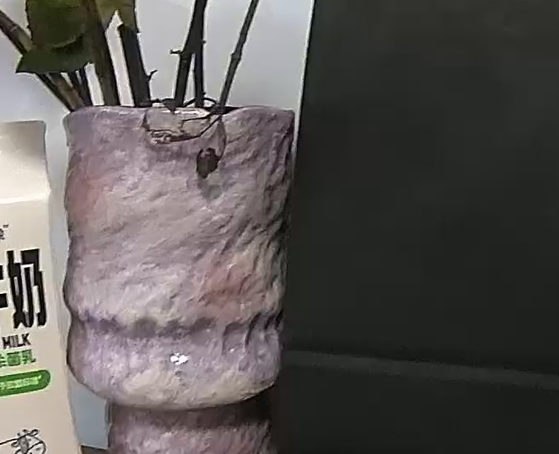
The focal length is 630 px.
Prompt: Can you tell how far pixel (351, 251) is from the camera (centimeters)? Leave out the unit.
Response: 28.8

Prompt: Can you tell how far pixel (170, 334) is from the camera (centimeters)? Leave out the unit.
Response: 30.1

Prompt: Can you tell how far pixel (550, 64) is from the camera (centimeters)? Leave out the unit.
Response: 25.4

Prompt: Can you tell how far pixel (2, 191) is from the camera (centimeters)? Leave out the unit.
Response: 29.3

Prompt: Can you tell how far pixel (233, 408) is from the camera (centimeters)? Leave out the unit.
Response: 32.4

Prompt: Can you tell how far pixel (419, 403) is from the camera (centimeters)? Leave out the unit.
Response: 28.5

